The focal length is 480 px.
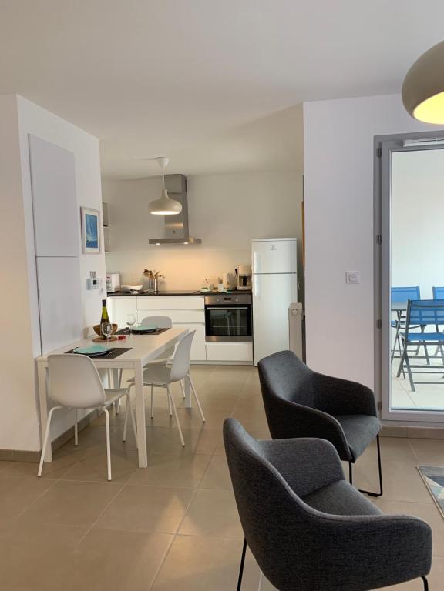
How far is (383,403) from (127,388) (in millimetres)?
1965

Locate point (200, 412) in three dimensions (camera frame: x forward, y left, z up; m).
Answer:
(4.18, 0.19, -1.03)

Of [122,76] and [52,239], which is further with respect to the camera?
[52,239]

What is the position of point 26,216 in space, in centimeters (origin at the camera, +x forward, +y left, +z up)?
(333, 136, 55)

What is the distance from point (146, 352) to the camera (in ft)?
11.2

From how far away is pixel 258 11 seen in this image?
7.44 ft

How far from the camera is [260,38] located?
100 inches

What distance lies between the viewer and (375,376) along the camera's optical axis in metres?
3.70

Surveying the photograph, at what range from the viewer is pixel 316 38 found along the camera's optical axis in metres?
2.56

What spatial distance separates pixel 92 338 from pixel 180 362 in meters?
0.92

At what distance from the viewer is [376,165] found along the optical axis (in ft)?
11.7

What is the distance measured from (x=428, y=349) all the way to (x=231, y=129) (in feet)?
8.19

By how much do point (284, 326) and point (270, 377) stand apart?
343 centimetres

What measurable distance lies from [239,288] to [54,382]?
3556 millimetres

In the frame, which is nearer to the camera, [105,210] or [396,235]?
[396,235]

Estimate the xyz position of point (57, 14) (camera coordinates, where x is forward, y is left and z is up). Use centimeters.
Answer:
(223, 77, 131)

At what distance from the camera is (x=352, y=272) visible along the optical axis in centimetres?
365

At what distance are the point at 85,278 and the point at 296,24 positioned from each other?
8.92 feet

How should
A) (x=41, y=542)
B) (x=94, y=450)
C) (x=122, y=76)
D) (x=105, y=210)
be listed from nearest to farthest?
(x=41, y=542), (x=122, y=76), (x=94, y=450), (x=105, y=210)

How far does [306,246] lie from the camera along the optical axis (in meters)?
3.70

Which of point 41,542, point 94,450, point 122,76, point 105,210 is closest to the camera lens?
point 41,542

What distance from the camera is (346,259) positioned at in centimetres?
366

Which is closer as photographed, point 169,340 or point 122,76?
point 122,76
